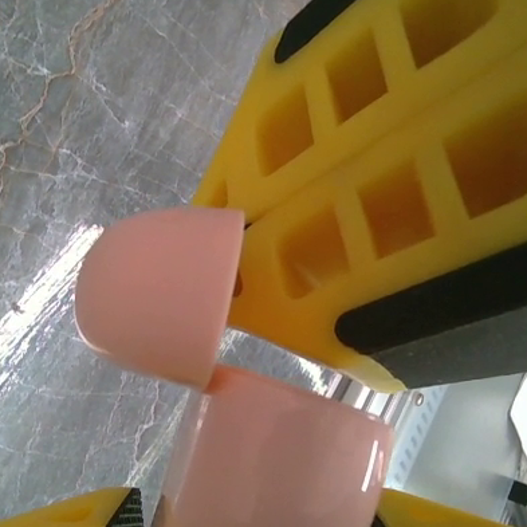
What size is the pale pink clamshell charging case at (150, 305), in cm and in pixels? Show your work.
Real size ≈ 1.8 cm
Edges: (135, 371), (173, 208)
Size in pixels = √((173 − 135)² + (371 − 208)²) = 167 px
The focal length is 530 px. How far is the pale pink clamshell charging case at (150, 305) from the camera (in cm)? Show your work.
Distance from the camera = focal length × real size / size in pixels = 530 × 1.8 / 167 = 5.7 cm
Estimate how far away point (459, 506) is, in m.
0.56
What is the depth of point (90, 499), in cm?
8.4
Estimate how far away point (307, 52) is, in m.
0.07
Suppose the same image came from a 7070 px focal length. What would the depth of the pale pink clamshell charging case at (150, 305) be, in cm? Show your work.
Distance from the camera = focal length × real size / size in pixels = 7070 × 1.8 / 167 = 76.2 cm
